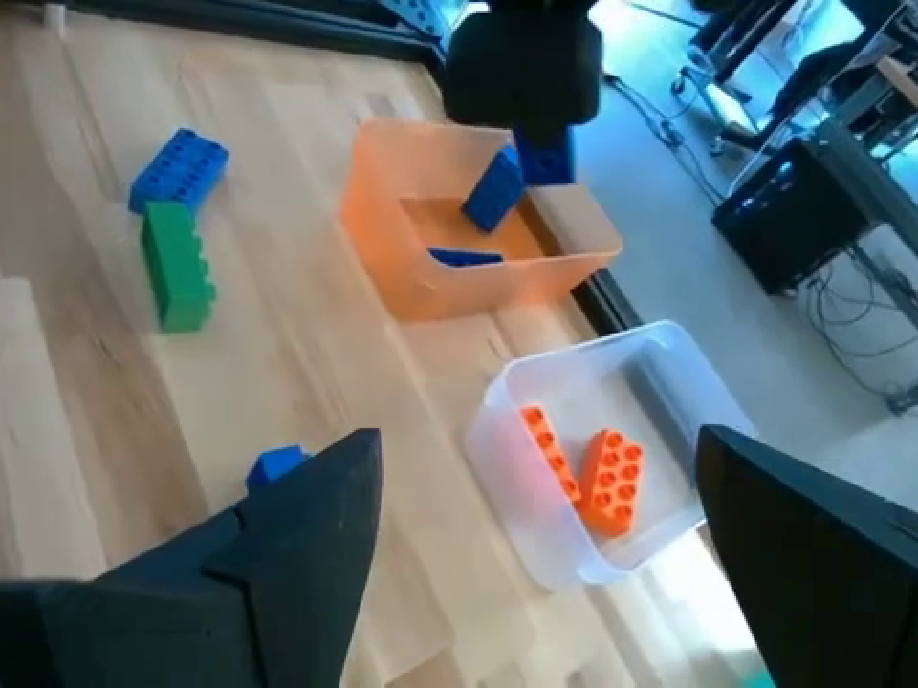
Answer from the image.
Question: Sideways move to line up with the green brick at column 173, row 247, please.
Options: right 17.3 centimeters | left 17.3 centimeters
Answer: left 17.3 centimeters

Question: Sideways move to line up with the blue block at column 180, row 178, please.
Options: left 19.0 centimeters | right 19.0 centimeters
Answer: left 19.0 centimeters

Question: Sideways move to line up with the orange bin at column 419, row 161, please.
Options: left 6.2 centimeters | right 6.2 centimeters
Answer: left 6.2 centimeters

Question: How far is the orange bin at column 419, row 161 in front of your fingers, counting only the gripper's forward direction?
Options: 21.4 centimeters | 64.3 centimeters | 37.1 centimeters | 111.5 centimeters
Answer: 37.1 centimeters

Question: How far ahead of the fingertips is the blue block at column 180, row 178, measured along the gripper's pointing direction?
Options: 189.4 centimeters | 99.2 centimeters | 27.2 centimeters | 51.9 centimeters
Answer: 27.2 centimeters

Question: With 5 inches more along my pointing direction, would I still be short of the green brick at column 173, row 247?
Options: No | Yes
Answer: Yes

